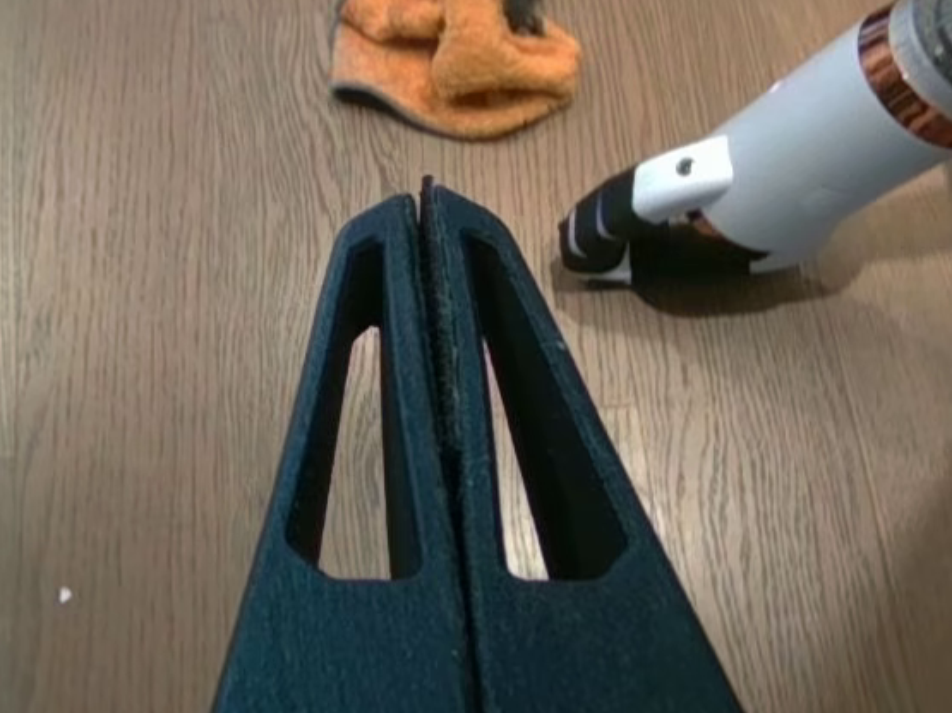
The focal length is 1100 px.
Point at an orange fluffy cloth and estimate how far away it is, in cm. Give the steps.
Location: (453, 53)
Edge pixels: (340, 3), (575, 73)
Apparent size = sqrt((575 - 340)**2 + (73 - 3)**2) = 245 px
True size ~ 16.7 cm
Distance = focal length * true size / apparent size = 1100 * 16.7 / 245 = 75.0 cm
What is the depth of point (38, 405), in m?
0.683
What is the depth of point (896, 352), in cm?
66.6
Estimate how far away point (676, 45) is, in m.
0.750
